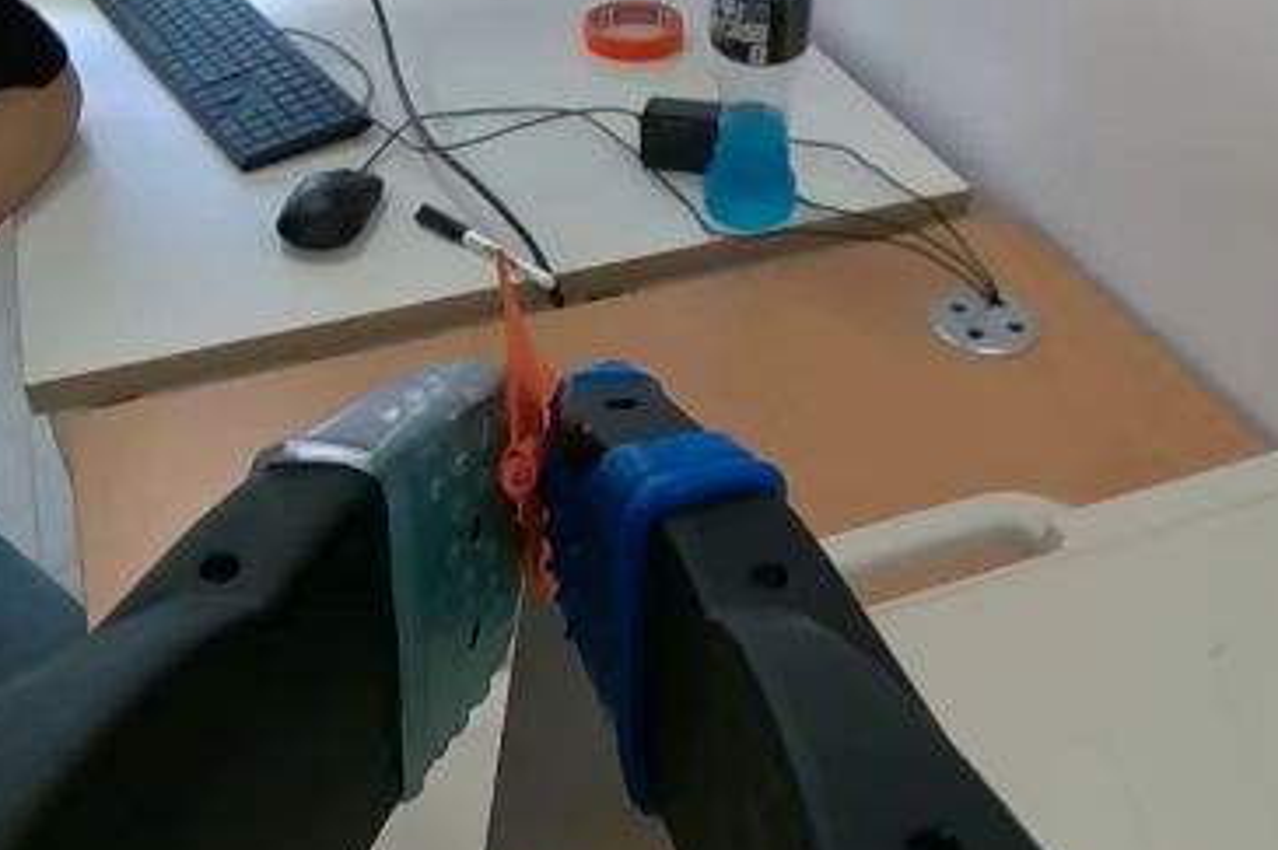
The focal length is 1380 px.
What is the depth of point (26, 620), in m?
0.964
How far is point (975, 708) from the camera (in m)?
0.421
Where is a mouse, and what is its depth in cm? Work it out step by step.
Pixel: (334, 208)
Opposite edges: (281, 211), (376, 211)
Apparent size = 376 − 281 = 95 px
Real size ≈ 6.6 cm
Depth = focal length × real size / apparent size = 1380 × 6.6 / 95 = 95.9 cm
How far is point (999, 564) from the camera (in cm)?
48.7
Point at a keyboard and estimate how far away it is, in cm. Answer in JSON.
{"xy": [215, 50], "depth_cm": 118.6}
